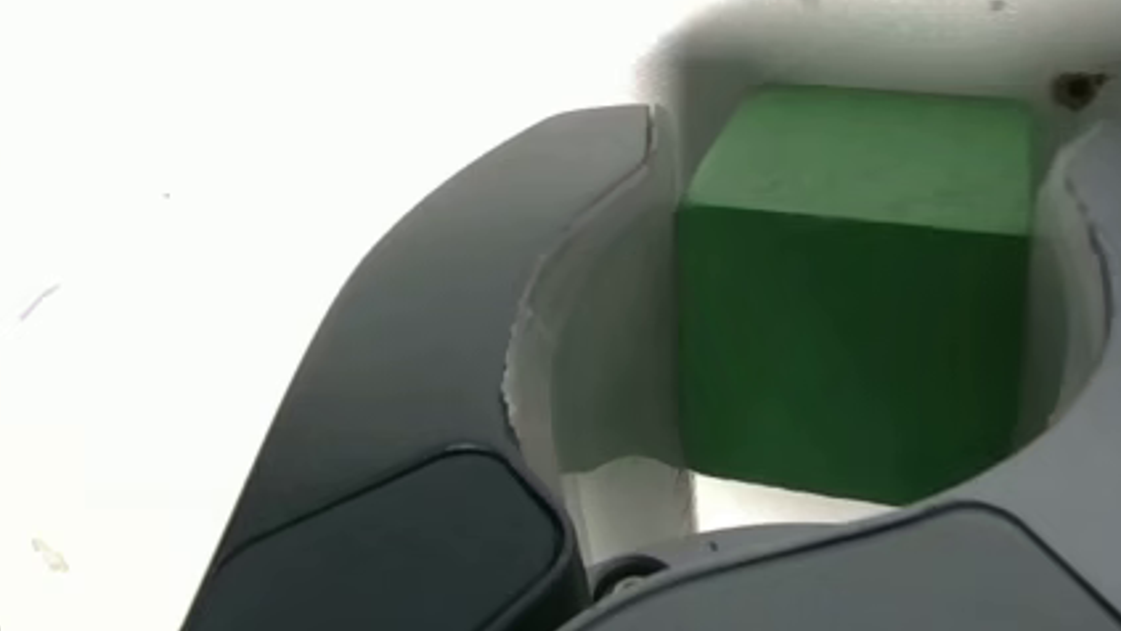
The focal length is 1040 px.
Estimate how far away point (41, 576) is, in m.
0.27
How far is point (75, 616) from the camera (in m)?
0.28
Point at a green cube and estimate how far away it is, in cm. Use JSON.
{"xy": [852, 224], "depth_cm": 11.1}
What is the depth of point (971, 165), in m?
0.12
